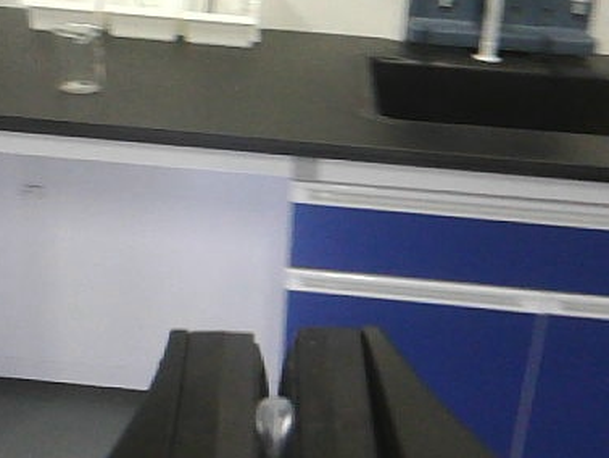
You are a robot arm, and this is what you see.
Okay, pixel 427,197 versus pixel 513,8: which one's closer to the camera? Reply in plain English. Of pixel 427,197 and pixel 513,8, the lower depth value goes to pixel 427,197.
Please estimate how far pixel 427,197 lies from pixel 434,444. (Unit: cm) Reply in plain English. Pixel 427,197 and pixel 434,444 sit about 107.3 centimetres from each other.
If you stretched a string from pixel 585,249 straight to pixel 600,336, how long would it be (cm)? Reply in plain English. Measured in 3D, the distance from pixel 585,249 to pixel 600,336 is 14.7 centimetres.
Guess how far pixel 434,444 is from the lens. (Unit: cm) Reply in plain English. In camera coordinates, pixel 434,444 has a depth of 8.9 centimetres.
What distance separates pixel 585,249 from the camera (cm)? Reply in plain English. The photo places pixel 585,249 at a depth of 117.3 centimetres.
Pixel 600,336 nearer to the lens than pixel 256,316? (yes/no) yes
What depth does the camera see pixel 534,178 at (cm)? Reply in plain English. The camera's distance to pixel 534,178 comes out to 112.3 centimetres.
